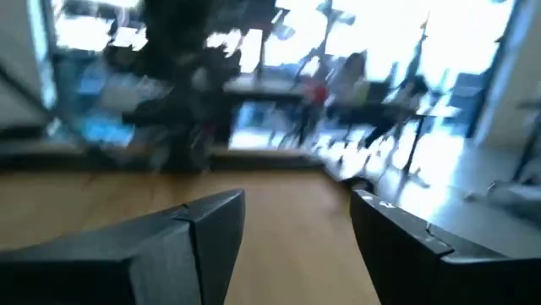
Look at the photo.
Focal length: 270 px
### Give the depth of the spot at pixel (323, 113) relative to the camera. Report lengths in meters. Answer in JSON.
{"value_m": 3.318}

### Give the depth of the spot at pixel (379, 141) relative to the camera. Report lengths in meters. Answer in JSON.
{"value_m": 3.462}

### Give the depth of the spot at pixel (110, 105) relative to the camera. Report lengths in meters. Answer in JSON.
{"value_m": 0.844}

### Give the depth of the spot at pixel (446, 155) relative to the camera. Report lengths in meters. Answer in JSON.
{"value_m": 4.040}

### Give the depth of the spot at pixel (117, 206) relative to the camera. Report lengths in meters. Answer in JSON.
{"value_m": 0.474}

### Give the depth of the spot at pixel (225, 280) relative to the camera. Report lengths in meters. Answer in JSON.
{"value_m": 0.079}

